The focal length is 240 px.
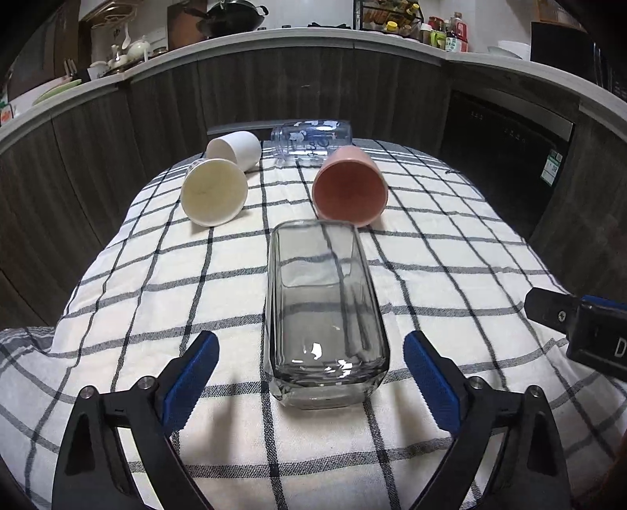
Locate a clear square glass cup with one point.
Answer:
(323,314)

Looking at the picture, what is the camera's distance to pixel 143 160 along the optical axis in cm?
88.1

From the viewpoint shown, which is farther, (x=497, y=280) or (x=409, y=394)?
(x=497, y=280)

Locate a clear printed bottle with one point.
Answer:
(311,142)

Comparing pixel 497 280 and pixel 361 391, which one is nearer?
pixel 361 391

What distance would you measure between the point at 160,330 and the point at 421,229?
0.895 feet

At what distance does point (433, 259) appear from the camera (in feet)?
0.705

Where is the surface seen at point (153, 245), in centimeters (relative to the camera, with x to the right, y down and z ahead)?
(-17.3, -2.3, 22.4)

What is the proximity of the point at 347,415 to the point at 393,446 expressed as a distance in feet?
0.115

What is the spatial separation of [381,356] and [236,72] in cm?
99.6

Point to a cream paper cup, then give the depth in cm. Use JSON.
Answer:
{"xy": [213, 192], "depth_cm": 22.8}

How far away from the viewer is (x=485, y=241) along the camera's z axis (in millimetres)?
236

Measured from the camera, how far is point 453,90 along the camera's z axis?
622mm

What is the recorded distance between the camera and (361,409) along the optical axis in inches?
4.81

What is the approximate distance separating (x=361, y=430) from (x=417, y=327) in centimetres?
8.6

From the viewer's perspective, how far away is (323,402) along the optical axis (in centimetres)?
10.6

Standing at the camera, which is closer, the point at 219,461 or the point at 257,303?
the point at 219,461

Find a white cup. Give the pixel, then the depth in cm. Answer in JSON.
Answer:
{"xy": [234, 149], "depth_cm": 28.7}

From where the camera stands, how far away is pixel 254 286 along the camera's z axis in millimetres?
190

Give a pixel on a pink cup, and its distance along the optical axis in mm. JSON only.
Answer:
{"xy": [350, 188], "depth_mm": 231}

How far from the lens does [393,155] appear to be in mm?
408

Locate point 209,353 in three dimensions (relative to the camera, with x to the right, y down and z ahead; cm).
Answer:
(-4.5, 3.9, 9.6)
